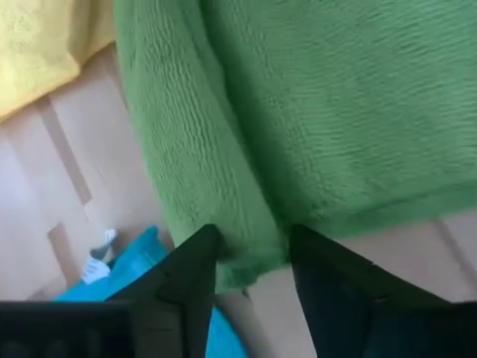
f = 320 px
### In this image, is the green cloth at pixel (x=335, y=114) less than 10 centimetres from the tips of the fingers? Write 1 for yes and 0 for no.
1

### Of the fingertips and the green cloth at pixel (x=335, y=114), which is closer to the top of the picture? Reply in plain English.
The green cloth at pixel (x=335, y=114) is nearer the top of the picture than the fingertips.

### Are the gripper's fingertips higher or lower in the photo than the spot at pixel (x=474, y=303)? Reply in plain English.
The gripper's fingertips are higher in the photo.

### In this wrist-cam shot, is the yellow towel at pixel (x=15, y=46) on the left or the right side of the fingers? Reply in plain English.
The side of the gripper that the yellow towel at pixel (x=15, y=46) is on is the left.

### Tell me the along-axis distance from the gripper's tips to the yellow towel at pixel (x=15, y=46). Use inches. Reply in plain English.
The fingertips would draw even with the yellow towel at pixel (x=15, y=46) after a forward move of 4.1 inches.

